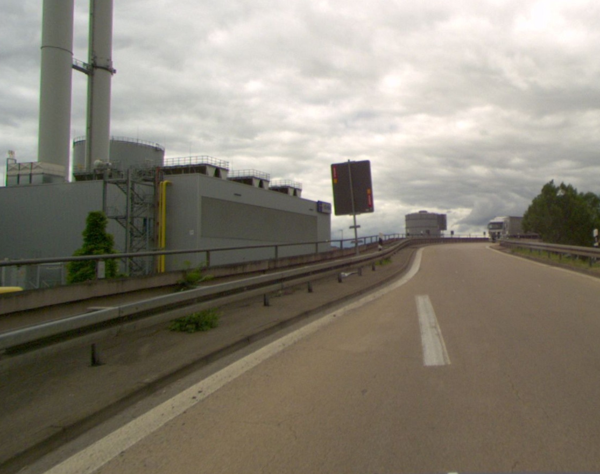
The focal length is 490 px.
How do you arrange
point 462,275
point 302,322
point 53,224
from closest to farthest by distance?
point 302,322, point 462,275, point 53,224

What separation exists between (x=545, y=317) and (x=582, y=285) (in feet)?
17.7

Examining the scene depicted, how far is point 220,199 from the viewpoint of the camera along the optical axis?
69.7 m

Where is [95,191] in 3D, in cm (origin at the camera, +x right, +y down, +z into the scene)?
(-2437, -588, 7437)

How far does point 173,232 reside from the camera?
224ft

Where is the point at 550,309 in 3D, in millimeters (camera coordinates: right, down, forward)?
(5106, 1522, 9130)

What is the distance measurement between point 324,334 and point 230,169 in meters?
67.1

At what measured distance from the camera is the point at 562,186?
37.5m

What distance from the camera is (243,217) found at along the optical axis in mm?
73557

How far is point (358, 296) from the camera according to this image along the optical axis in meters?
11.5

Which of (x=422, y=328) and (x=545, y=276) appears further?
(x=545, y=276)

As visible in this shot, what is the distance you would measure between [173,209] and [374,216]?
5665cm

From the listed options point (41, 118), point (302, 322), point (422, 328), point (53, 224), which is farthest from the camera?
point (41, 118)

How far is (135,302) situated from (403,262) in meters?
14.5

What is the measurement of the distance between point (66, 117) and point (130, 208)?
36.9 metres

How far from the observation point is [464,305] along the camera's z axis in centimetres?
1020

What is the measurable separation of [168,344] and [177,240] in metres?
61.5

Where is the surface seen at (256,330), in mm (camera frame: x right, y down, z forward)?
(-545, 1456, 8211)

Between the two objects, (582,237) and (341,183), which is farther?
(582,237)

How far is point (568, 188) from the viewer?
3721 cm

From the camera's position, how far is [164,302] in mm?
8840

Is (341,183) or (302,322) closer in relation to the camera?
(302,322)

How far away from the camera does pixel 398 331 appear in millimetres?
7891
